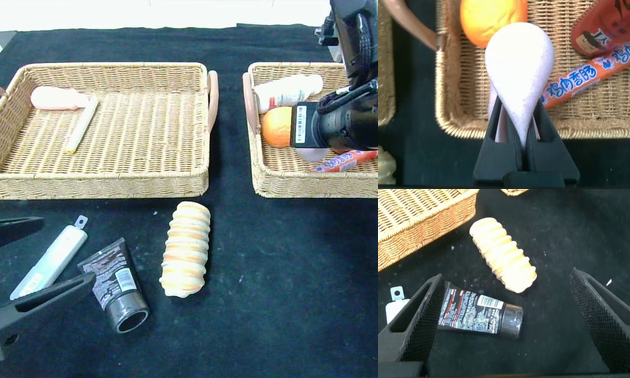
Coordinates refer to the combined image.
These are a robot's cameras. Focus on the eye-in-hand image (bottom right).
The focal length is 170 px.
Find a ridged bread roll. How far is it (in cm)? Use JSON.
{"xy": [503, 254], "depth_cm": 27.8}
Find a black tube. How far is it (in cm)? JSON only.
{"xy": [478, 317], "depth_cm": 23.7}
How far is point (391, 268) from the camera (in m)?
0.268
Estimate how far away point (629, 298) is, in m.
0.340
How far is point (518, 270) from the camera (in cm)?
27.3
